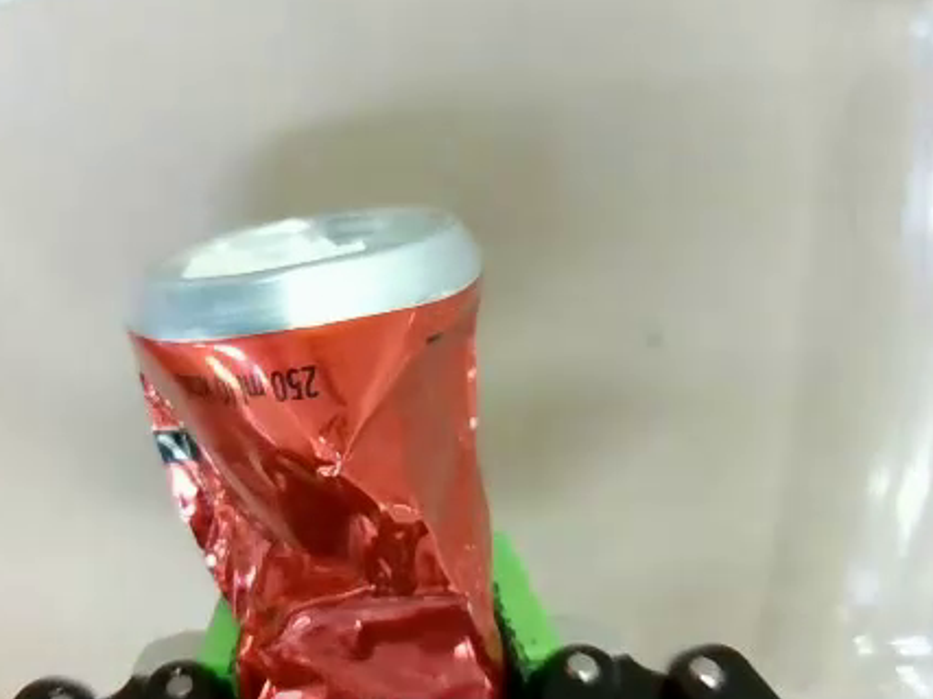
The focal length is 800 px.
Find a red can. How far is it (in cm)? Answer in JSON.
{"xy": [306, 344], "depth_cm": 9.6}
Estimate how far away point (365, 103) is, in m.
0.151
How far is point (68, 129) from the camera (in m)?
0.153
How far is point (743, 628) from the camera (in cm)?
20.5
